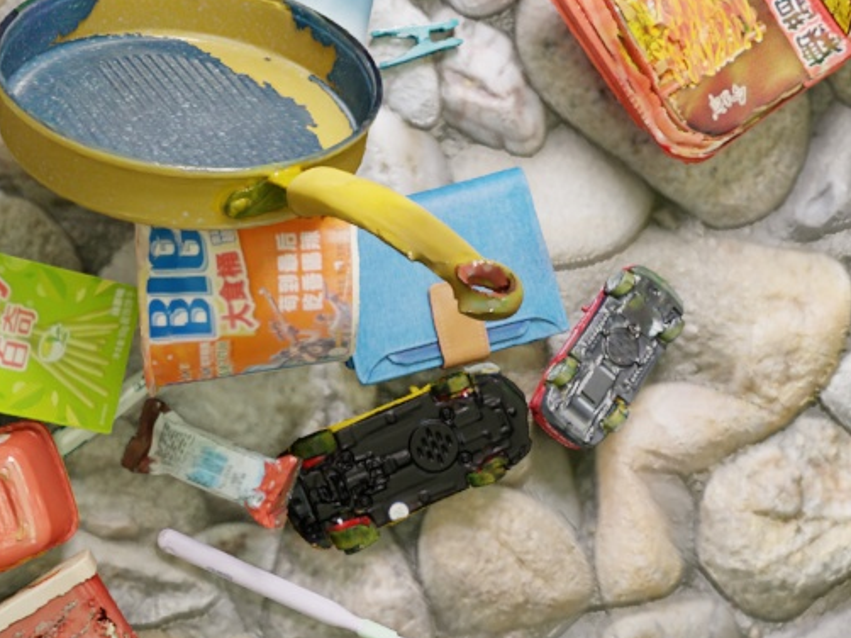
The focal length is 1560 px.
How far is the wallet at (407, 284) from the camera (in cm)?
91.3
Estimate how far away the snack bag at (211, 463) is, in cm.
88.2
